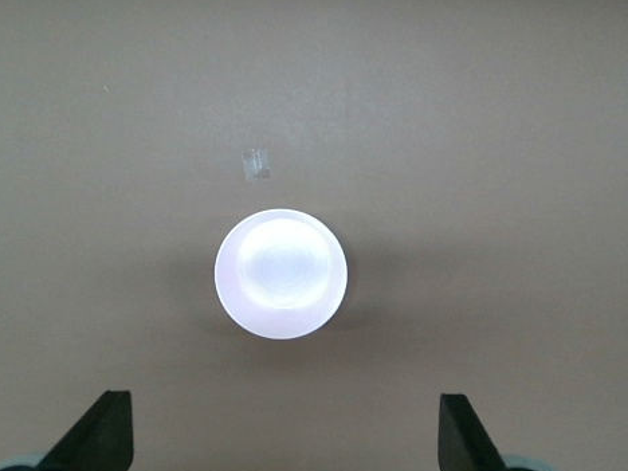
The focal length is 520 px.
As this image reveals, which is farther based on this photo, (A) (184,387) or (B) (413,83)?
(A) (184,387)

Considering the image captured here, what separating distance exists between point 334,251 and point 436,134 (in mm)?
152

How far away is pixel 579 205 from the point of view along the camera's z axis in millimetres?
512

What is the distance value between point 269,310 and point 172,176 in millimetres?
161

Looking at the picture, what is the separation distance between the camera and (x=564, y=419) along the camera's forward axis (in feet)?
1.761

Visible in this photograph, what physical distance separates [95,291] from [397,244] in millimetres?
302

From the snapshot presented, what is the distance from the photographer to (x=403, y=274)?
519 millimetres

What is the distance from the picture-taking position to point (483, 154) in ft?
1.657

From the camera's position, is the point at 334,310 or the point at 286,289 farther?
the point at 286,289

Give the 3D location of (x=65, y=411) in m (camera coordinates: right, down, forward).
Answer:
(-0.250, 0.176, 0.533)

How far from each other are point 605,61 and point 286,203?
0.344 meters

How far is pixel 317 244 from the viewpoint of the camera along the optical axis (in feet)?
1.684

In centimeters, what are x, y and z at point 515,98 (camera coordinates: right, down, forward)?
(19.8, -13.4, 49.9)

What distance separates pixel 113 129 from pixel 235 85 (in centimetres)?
12.6

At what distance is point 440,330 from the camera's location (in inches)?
20.70

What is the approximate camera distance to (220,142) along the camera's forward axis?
1.650ft

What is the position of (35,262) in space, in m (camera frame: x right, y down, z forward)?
(-0.274, 0.026, 0.515)

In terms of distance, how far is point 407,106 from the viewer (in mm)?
499

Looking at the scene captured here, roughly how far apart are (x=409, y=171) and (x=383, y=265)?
9.6 cm

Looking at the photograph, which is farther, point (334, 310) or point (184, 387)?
point (184, 387)

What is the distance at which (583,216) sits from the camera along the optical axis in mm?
513
